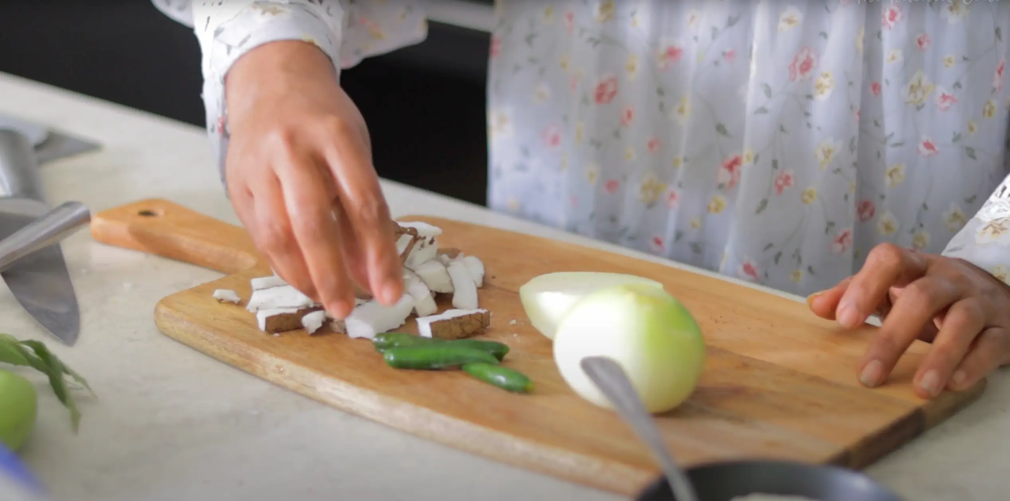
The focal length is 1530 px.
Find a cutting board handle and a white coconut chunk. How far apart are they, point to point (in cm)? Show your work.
Cutting board handle: pixel (176, 234), depth ≈ 104.4 cm
White coconut chunk: pixel (453, 323), depth ≈ 91.6 cm
Difference across the image ≈ 20.1 cm
Depth difference = 104.4 - 91.6 = 12.8 cm
Straight-line distance = sqrt(difference across the image^2 + depth difference^2) = sqrt(20.1^2 + 12.8^2) = 23.8 cm
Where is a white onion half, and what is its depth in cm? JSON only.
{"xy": [632, 344], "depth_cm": 81.6}
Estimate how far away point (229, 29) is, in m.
1.047
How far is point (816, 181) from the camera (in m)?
1.241
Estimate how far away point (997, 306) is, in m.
0.927
